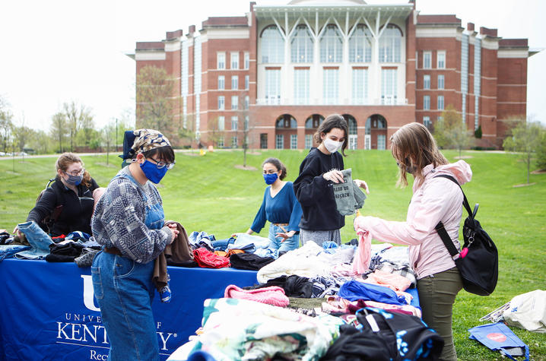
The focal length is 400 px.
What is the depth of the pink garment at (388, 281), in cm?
337.9
